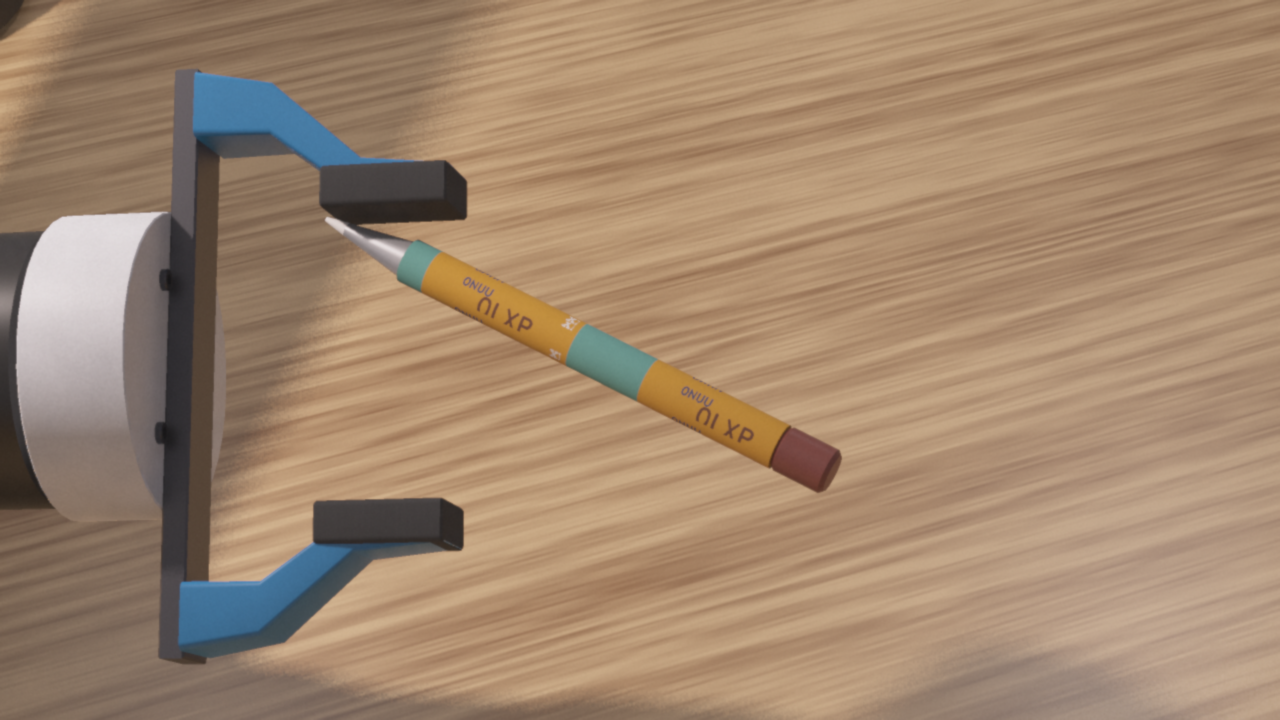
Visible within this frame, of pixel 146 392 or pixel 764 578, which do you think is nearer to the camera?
pixel 146 392

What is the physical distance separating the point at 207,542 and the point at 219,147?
89 mm

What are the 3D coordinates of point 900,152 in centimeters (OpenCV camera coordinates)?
(8.3, -6.6, 96.0)

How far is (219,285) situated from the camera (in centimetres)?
90.6

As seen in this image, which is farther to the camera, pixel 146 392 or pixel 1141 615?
pixel 1141 615

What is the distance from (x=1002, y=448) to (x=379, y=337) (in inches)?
7.32

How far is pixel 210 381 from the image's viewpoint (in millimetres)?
671

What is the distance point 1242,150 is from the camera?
959 millimetres

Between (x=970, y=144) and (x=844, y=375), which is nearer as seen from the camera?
(x=844, y=375)

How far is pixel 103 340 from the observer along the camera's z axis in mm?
636

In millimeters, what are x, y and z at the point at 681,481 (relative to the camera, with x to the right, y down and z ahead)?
(11, 33, 829)

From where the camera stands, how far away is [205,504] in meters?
0.665

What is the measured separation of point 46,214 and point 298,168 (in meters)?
0.080

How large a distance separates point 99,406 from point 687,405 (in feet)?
0.409

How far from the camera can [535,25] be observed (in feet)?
3.367

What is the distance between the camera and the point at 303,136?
662mm

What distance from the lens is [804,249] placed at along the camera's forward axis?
3.011 feet
